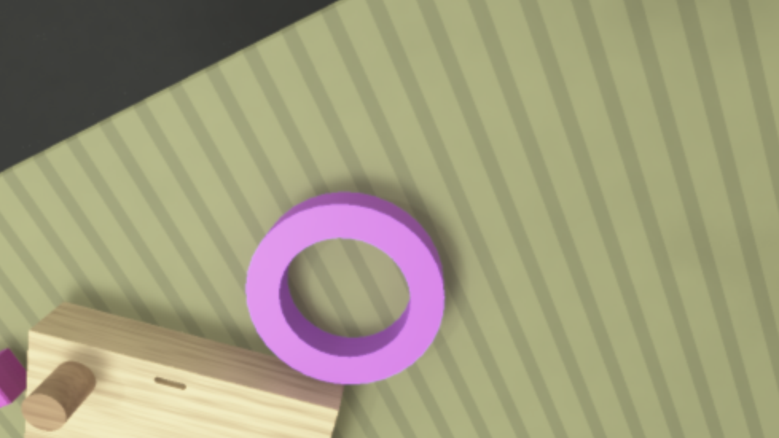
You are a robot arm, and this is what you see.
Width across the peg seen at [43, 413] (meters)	0.025
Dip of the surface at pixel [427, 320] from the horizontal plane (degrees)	0
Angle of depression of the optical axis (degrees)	71
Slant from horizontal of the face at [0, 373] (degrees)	89
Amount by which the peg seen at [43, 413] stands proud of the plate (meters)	0.034
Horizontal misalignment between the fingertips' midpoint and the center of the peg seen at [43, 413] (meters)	0.226
